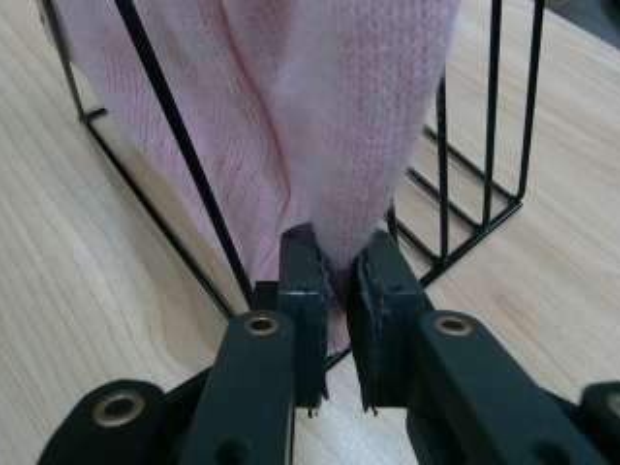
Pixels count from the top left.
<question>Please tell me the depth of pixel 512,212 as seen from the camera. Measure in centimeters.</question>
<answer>It's roughly 22.5 centimeters from the lens.</answer>
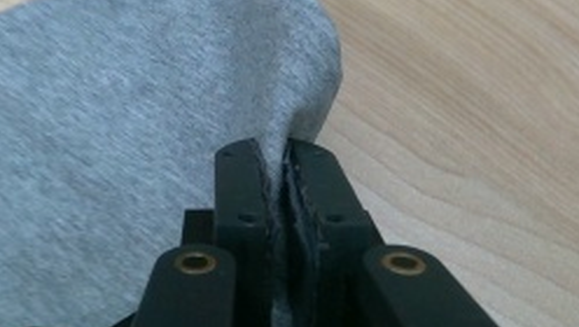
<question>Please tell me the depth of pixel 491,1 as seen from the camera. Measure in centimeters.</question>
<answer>It's roughly 19.2 centimeters from the lens.</answer>
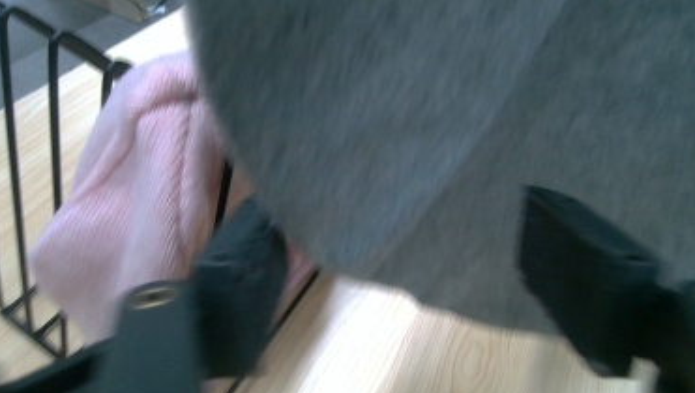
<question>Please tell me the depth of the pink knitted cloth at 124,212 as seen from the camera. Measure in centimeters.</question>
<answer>It's roughly 13.4 centimeters from the lens.</answer>
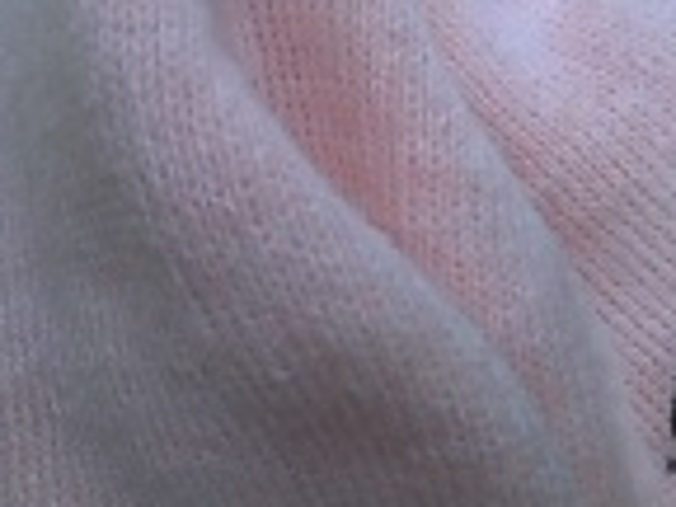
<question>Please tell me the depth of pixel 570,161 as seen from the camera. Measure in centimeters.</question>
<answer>It's roughly 15.0 centimeters from the lens.</answer>
